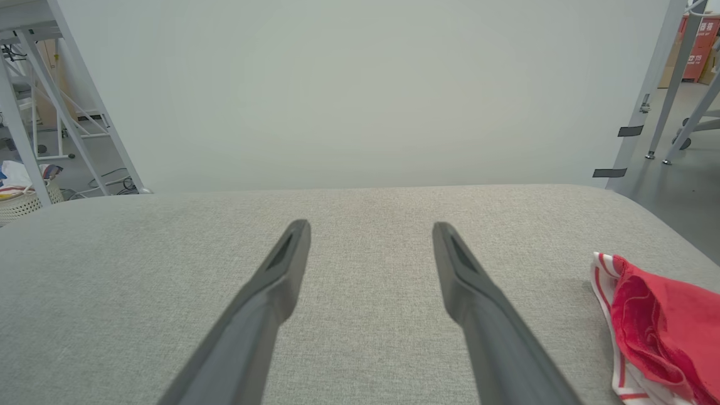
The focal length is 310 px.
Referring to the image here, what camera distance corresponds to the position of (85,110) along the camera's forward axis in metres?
2.567

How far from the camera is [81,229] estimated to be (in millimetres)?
460

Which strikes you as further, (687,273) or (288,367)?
(687,273)

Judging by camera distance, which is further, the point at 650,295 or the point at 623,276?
the point at 623,276

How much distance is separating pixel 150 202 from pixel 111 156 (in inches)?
75.03

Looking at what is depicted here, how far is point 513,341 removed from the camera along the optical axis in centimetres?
6.5

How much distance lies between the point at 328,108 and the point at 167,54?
1.187 feet

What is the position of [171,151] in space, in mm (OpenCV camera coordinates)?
(-484, -132, 783)

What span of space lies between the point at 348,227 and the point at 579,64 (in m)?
0.521

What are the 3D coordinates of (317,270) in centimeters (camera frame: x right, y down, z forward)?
(-4.6, 7.4, 33.5)

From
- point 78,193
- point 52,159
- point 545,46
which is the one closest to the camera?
point 545,46

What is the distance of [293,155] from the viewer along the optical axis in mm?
727

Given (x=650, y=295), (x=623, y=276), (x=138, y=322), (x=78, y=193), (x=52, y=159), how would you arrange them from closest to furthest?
(x=650, y=295), (x=623, y=276), (x=138, y=322), (x=78, y=193), (x=52, y=159)

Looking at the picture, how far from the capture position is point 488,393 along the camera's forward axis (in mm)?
64

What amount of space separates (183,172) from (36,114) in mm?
2172

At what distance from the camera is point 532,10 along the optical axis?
509mm

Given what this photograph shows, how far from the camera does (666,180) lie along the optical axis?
1.196 m

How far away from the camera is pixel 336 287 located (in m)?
0.313

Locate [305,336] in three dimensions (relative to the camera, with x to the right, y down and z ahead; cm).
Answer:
(-4.7, 11.7, 26.9)

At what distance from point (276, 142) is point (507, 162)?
52.0 cm

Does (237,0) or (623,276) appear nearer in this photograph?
(623,276)

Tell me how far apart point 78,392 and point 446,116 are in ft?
2.153

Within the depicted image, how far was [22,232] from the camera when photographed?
0.478 m
